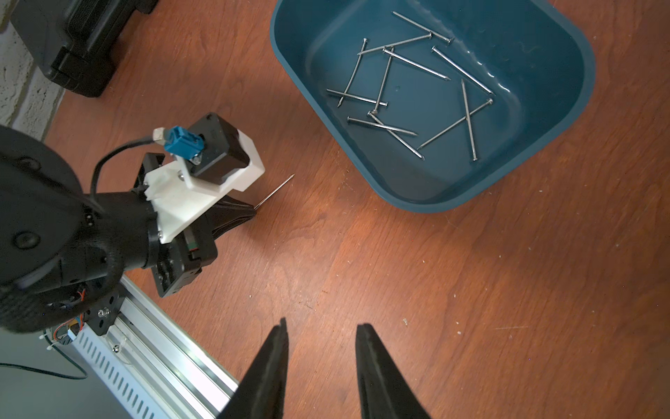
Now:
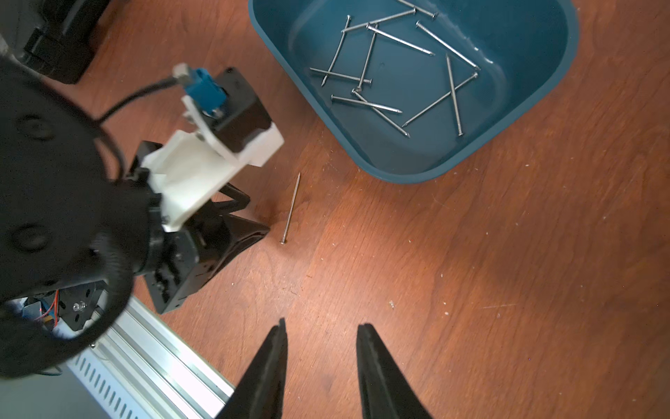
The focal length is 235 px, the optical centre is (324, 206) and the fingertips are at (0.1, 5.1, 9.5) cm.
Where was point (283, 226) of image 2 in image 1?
[299, 242]
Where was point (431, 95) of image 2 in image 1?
[447, 119]
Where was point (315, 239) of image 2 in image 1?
[331, 256]
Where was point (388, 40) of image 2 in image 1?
[404, 64]
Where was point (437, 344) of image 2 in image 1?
[449, 362]
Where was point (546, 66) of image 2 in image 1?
[562, 97]
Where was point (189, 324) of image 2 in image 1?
[208, 333]
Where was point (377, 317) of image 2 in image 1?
[391, 333]
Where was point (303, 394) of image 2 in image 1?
[318, 404]
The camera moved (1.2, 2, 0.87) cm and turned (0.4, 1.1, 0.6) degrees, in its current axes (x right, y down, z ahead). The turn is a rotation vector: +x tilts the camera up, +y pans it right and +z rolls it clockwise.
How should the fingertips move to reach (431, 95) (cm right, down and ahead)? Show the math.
Match in image 1: (447, 119)
Lens distortion: small
Without the rotation = (447, 119) rotated by (-0.4, -1.1, -0.6) degrees = (440, 120)
Parallax in y = 120 - 95 = 25 px
Pixels from centre = 120 - 206 = -86 px
Depth = (focal length × move down - pixels from centre × move ahead) / parallax = (235 × 2 - (-86) × 0.87) / 25 = (470 - (-74.82)) / 25 = 544.82 / 25 = 21.8 cm
Right of the camera ≈ 10.0 cm
Down from the camera ≈ -9.6 cm
From the fingertips = (right, down, depth) - fingertips = (10.0, -9.6, 21.8) - (0.1, 5.1, 9.5) = (9.9, -14.7, 12.3) cm
Would the fingertips close on that exact spot? no
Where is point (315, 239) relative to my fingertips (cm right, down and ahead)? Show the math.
Match in image 1: (331, 256)
Lens distortion: small, but non-square pixels can throw off triangulation
Depth by eye ≈ 24.4 cm
Right of the camera ≈ -0.9 cm
Down from the camera ≈ 3.2 cm
From the fingertips = (right, down, depth) - fingertips = (-0.9, 3.2, 24.4) - (0.1, 5.1, 9.5) = (-1.0, -1.9, 14.9) cm
Would the fingertips close on that exact spot? no
